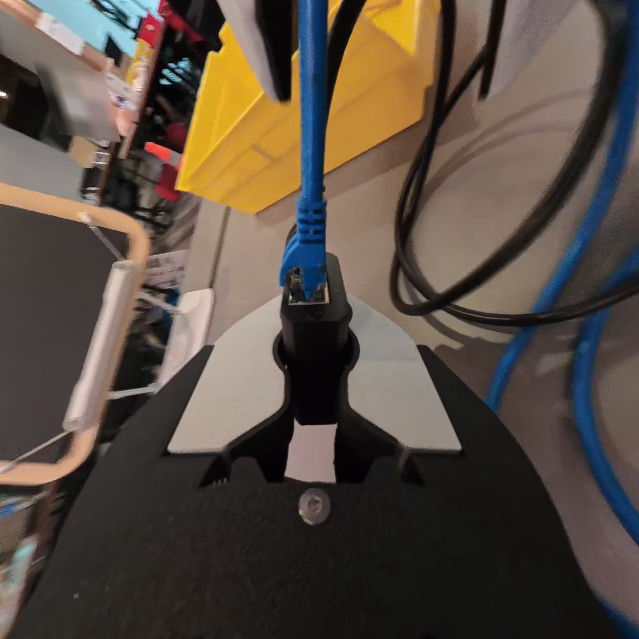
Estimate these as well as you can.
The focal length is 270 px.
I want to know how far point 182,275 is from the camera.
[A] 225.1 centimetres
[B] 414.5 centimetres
[A]
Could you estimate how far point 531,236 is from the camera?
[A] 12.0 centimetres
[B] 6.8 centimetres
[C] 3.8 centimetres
[A]
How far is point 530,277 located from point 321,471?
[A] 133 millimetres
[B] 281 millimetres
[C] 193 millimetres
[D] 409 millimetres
[C]
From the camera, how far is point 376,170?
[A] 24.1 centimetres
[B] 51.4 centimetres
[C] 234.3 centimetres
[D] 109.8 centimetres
[A]
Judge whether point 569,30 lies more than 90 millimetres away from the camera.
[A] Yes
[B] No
[A]
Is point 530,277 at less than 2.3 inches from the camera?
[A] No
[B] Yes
[A]
